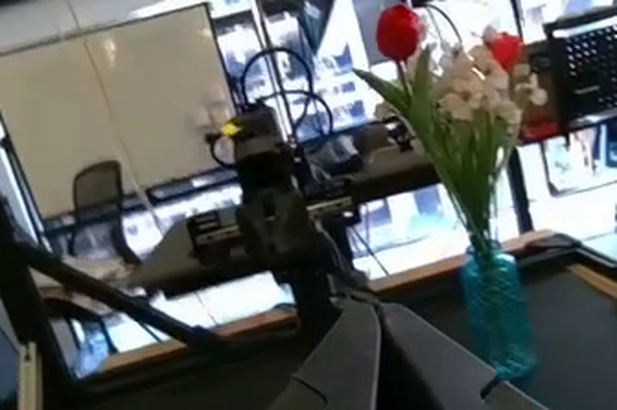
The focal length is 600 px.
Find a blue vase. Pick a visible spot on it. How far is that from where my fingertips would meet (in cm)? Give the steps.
Where the fingertips would meet: at (388, 328), depth ≈ 10.9 cm
Blue vase: at (496, 302), depth ≈ 57.3 cm
Forward = object depth - fingertip depth = 57.3 - 10.9 = 46.4 cm
Right of the fingertips ≈ 14.8 cm
Down from the fingertips ≈ 5.4 cm
Distance = √(forward² + right² + down²) = √(46.4² + 14.8² + 5.4²) = 49.0 cm
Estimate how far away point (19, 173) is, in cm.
306.8
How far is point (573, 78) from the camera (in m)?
2.330
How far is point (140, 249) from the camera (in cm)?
277.6
